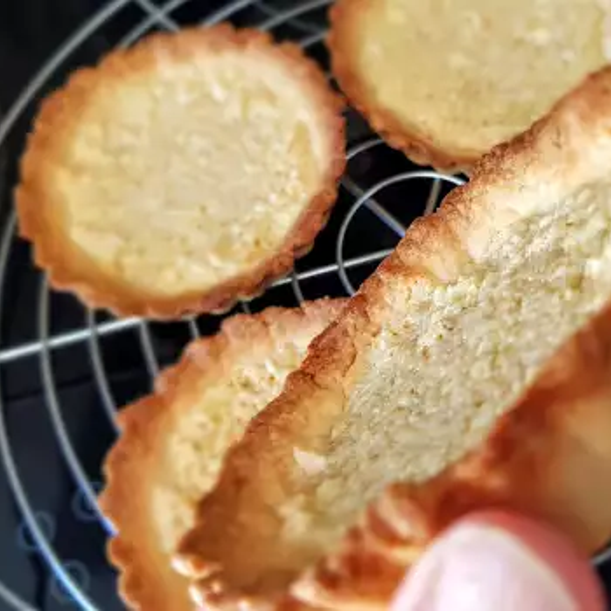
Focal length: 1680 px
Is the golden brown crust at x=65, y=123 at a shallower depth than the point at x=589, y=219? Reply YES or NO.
NO
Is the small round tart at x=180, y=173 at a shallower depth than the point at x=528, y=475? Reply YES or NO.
NO
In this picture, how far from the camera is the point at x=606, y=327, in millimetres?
about 354 millimetres
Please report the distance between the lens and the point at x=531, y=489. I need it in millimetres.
about 359 millimetres
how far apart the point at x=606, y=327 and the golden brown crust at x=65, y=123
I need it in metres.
about 0.222 metres
